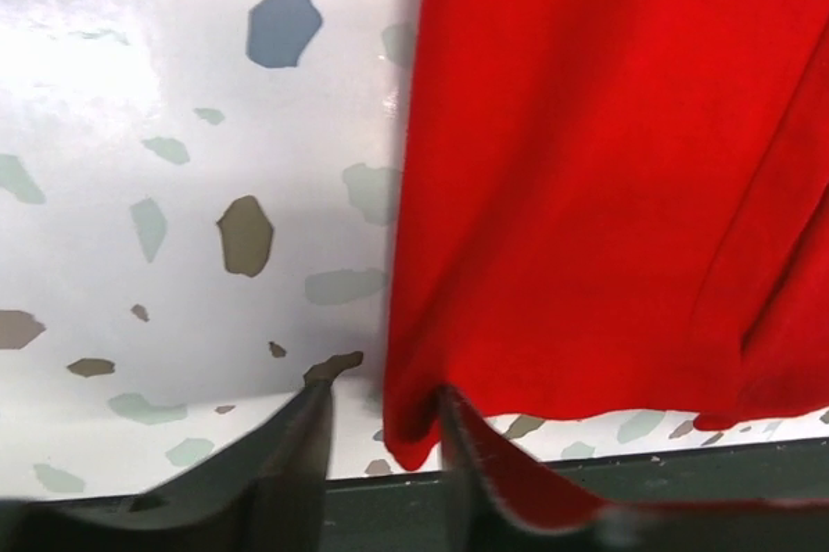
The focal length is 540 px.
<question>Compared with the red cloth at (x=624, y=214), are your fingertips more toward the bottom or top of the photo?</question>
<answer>The fingertips are closer to the bottom edge than the red cloth at (x=624, y=214).</answer>
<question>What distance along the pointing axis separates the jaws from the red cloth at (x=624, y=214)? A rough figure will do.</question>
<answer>1 inch.</answer>
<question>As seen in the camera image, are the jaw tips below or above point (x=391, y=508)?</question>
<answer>In the camera image, the jaw tips are above point (x=391, y=508).</answer>
